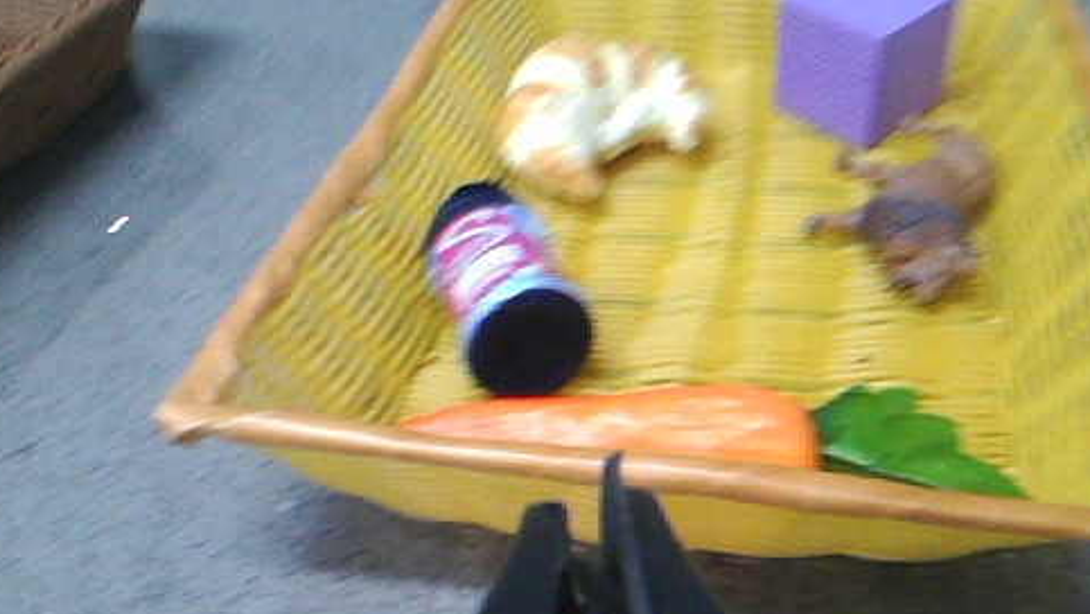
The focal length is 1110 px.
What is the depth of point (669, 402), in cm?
34.2
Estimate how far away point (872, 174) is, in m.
0.47
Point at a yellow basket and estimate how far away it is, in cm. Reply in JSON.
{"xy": [1068, 362], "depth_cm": 37.0}
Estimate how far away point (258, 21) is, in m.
0.71
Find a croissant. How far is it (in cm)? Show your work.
Location: (587, 100)
Opposite edges: (502, 155), (682, 65)
Size in pixels = √((682 − 502)² + (155 − 65)²) = 201 px
Actual size ≈ 9.7 cm
Distance from the camera = focal length × actual size ÷ size in pixels = 1110 × 9.7 ÷ 201 = 53.6 cm
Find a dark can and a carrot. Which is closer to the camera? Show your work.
Dark can: pixel (522, 317), depth ≈ 37.4 cm
Carrot: pixel (748, 423), depth ≈ 33.0 cm
Compare the depths: 33.0 < 37.4
Closer to the camera: carrot
